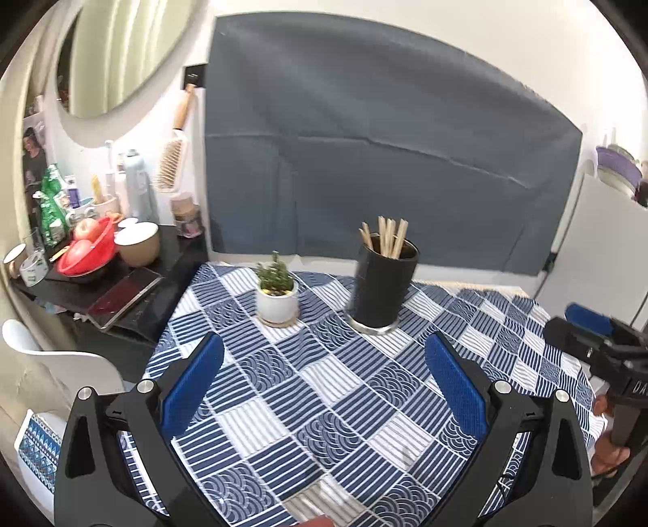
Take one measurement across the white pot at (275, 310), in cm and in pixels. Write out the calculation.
Physical span: about 7.3 cm
Edge pixels: (256, 303), (298, 301)
Span in the image = sqrt((298 - 256)^2 + (303 - 301)^2) = 42 px
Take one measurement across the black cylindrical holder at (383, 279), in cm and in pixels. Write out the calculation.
Physical span: about 9.5 cm
Edge pixels: (355, 279), (407, 291)
Span in the image = sqrt((407 - 355)^2 + (291 - 279)^2) = 53 px
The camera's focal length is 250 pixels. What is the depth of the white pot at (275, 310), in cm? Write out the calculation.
Distance from the camera = focal length * physical span / span in the image = 250 * 7.3 / 42 = 43.5 cm
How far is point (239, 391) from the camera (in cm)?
32.0
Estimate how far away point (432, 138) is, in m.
0.486
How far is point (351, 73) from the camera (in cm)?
41.1
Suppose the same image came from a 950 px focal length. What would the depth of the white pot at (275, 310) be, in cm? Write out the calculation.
Distance from the camera = focal length * physical span / span in the image = 950 * 7.3 / 42 = 165.1 cm
